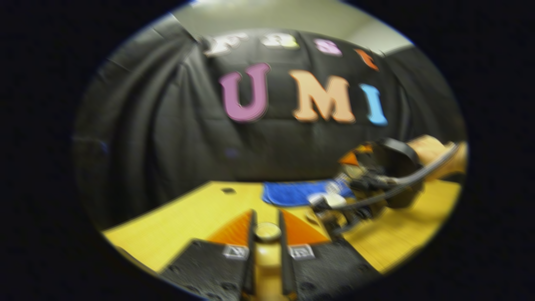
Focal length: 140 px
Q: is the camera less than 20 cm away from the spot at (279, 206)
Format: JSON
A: {"value": false}
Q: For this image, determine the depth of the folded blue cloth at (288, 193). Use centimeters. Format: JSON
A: {"value_cm": 40.9}
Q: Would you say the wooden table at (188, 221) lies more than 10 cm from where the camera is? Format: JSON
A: {"value": true}
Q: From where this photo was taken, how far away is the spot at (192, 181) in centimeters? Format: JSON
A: {"value_cm": 61.7}
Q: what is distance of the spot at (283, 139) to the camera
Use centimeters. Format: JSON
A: {"value_cm": 62.2}
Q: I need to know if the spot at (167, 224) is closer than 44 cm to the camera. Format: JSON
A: {"value": true}
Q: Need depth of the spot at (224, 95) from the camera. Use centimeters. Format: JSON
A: {"value_cm": 61.0}
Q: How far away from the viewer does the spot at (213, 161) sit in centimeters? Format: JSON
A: {"value_cm": 64.5}
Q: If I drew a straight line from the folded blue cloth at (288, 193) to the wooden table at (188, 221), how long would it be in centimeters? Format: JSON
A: {"value_cm": 31.0}
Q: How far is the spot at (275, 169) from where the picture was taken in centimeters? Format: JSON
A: {"value_cm": 64.7}
